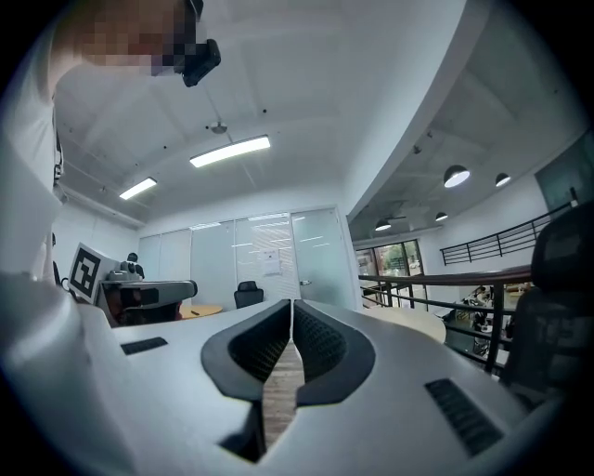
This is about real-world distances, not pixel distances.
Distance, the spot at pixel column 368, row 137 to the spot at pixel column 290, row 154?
~5.9 ft
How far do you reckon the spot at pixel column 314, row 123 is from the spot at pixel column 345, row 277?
~9.3 ft
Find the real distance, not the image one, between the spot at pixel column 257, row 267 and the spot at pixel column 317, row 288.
~3.8 ft
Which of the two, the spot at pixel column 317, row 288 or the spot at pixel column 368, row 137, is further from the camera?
the spot at pixel column 317, row 288
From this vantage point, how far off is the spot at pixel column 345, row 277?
~7.8 ft
